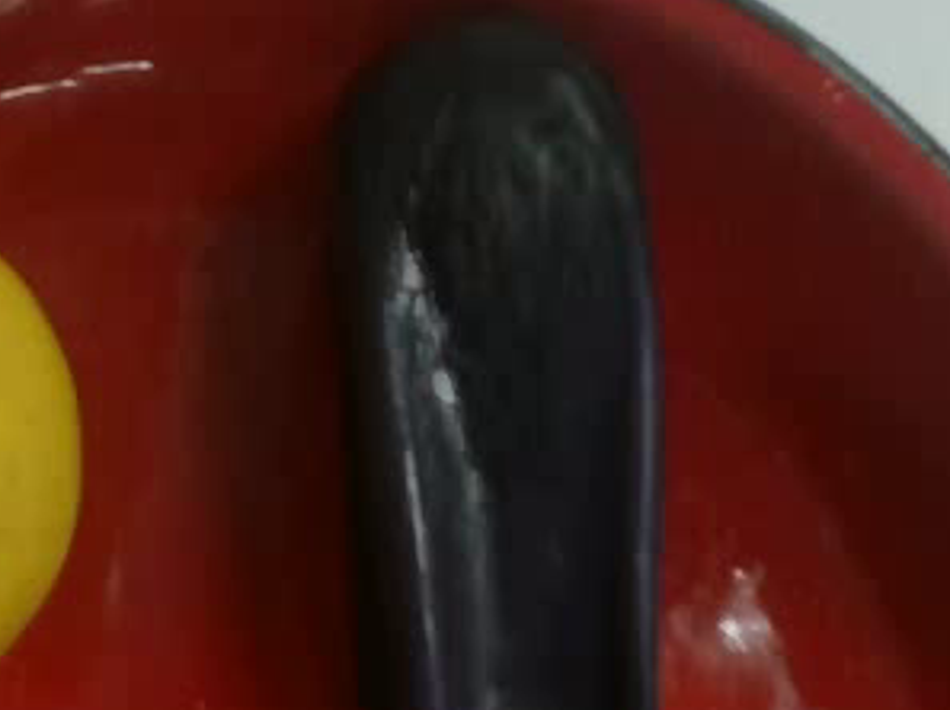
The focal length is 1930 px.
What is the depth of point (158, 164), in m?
0.27
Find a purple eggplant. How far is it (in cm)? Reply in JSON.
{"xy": [506, 586], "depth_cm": 23.3}
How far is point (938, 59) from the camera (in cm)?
27.7
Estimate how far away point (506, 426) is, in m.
0.23
